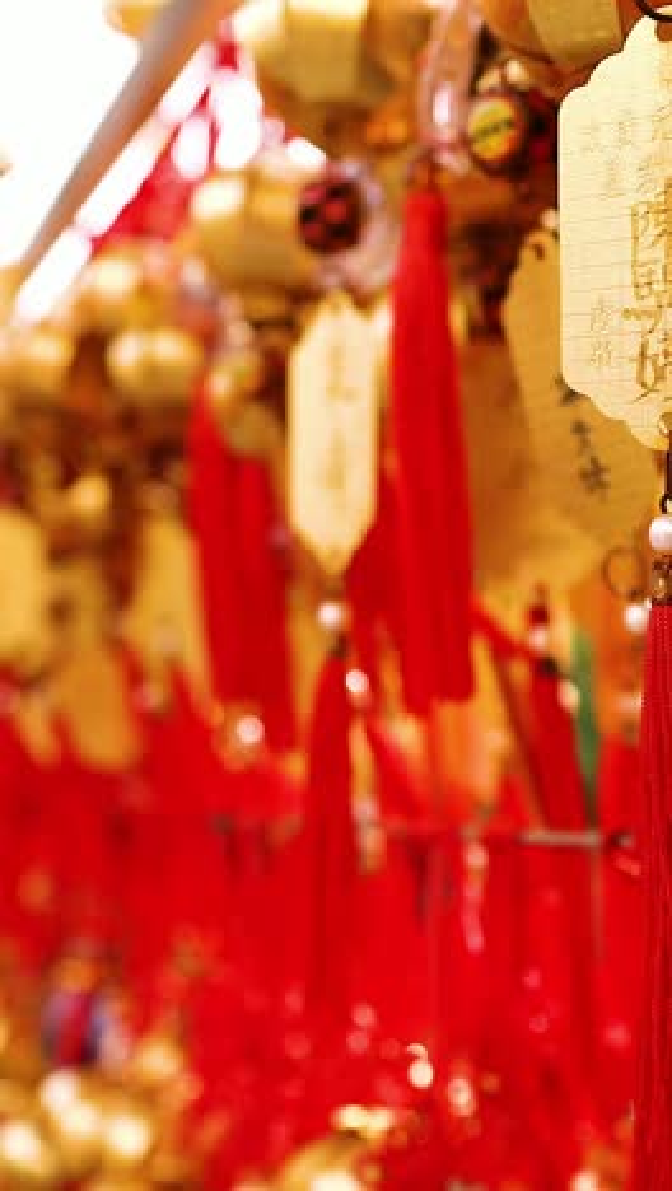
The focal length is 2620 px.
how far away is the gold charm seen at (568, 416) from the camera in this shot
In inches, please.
Depth: 24.2 inches.
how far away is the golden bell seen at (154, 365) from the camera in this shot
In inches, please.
Depth: 32.3 inches.
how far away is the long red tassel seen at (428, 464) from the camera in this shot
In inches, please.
Depth: 25.5 inches.
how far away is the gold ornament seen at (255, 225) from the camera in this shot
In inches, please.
Depth: 28.6 inches.
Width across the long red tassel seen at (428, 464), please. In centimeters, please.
1.7 centimeters, roughly.
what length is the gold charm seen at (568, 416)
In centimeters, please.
It's about 7.2 centimeters long.
